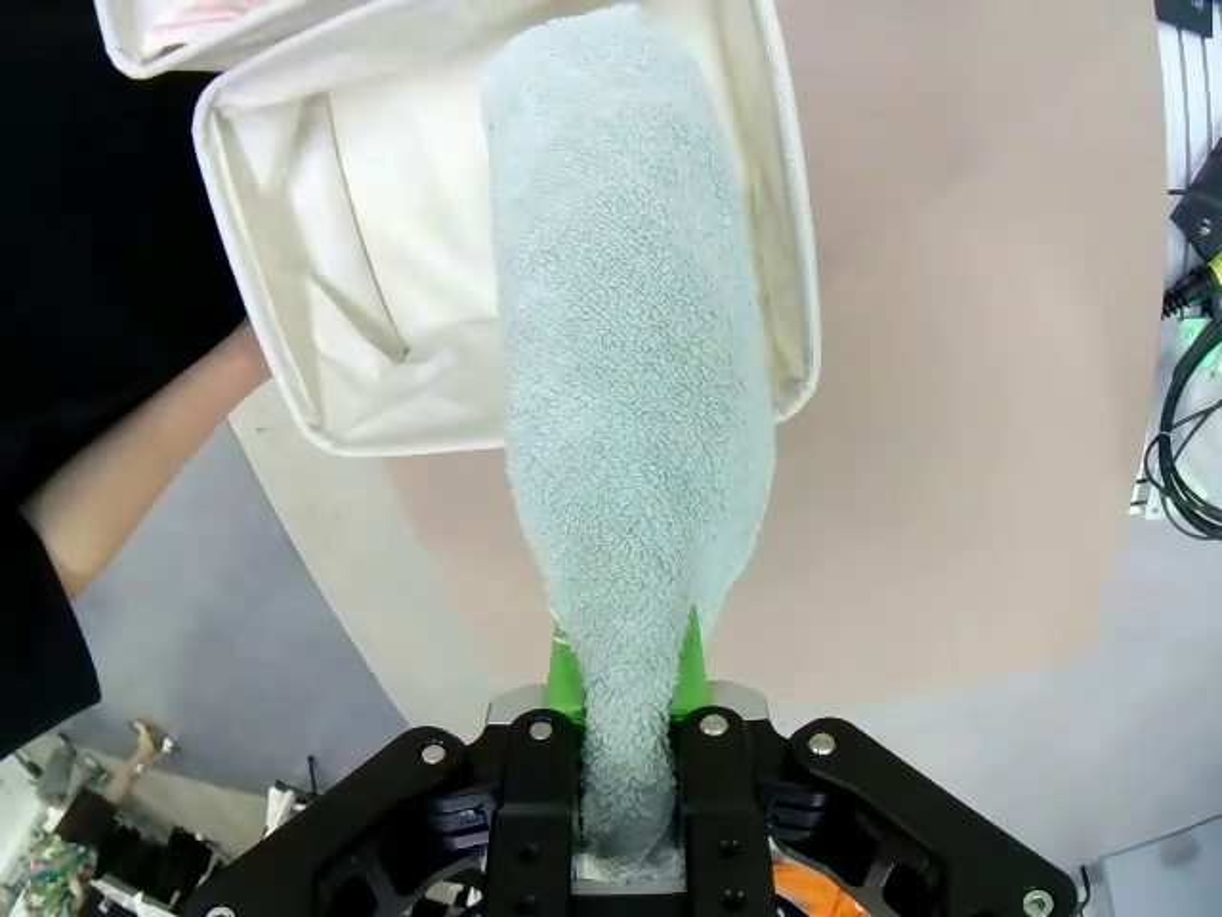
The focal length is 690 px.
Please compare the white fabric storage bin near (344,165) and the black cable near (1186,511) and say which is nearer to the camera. The white fabric storage bin
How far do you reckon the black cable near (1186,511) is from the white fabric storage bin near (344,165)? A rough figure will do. 71 cm
